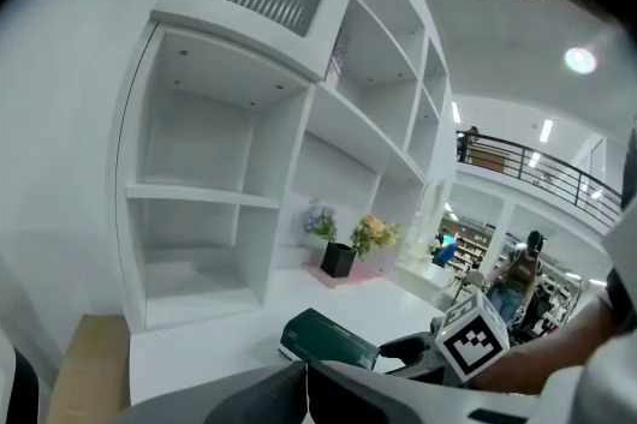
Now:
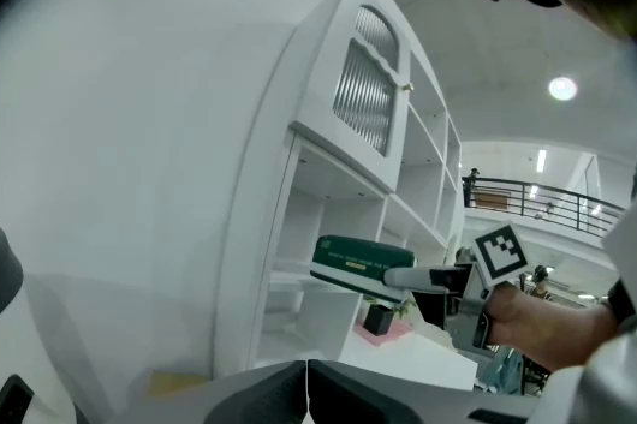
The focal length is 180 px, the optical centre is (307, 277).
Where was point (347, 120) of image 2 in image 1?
[237, 0]
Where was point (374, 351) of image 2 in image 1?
[327, 293]
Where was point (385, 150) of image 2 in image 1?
[305, 31]
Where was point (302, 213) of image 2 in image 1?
[227, 127]
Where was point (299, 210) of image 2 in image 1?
[223, 125]
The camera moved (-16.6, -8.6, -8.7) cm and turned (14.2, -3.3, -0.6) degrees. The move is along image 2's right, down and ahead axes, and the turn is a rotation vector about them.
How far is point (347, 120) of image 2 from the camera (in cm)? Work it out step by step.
Same point in image 1: (237, 0)
Lens distortion: too large to triangulate
Depth by eye: about 27.0 cm
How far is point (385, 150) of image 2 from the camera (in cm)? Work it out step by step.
Same point in image 1: (305, 31)
Lens distortion: too large to triangulate
Depth by eye: about 35.0 cm
